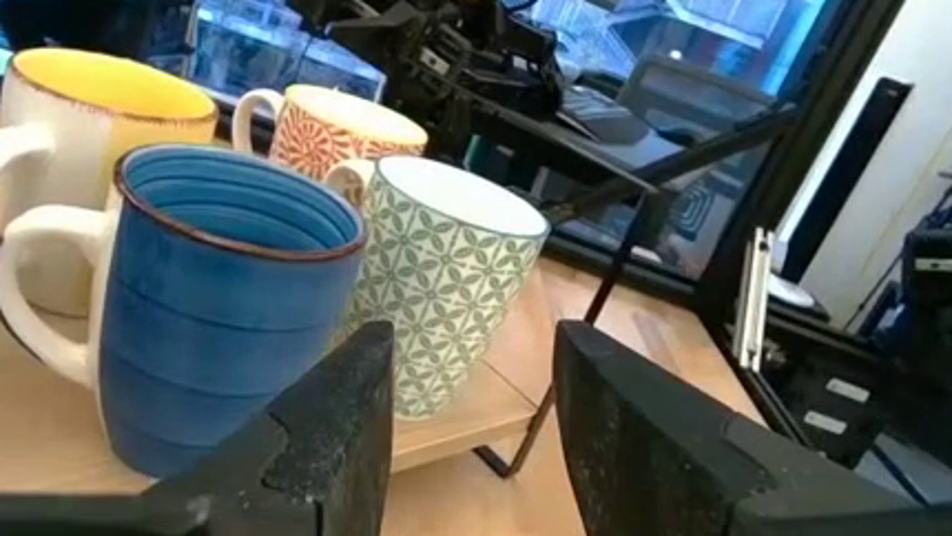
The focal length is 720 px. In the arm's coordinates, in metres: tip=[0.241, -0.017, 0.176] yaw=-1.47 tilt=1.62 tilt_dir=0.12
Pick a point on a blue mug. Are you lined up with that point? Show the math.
Blue mug: pixel (222, 337)
Spot straight below the gripper: below the image
Error right in the image ≈ -0.046 m
Error up in the image ≈ 0.105 m
Image right, in the arm's axes = (cos(yaw), sin(yaw)) = (cos(-1.47), sin(-1.47)) = (0.101, -0.995)
Image up, in the arm's axes = (-sin(yaw), cos(yaw)) = (0.995, 0.101)
Move = error right × image right + error up × image up = -0.046 × (0.101, -0.995) + 0.105 × (0.995, 0.101) = (0.100, 0.056) m
Target = tip + move = (0.241, -0.017) + (0.100, 0.056) = (0.341, 0.039) m
Length of the move = √(0.100² + 0.056²) = 0.115 m
Lined up (within 0.02 m)? 0.115 ≥ 0.02, so no
